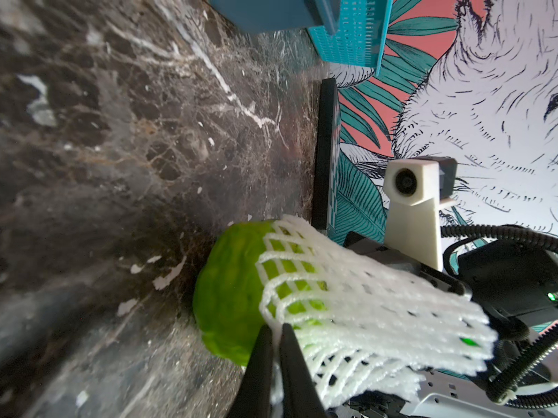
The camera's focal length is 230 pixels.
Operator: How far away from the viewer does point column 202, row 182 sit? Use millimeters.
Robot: 131 millimeters
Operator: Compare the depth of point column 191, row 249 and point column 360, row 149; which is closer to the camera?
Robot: Point column 191, row 249
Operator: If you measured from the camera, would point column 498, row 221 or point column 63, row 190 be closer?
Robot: Point column 63, row 190
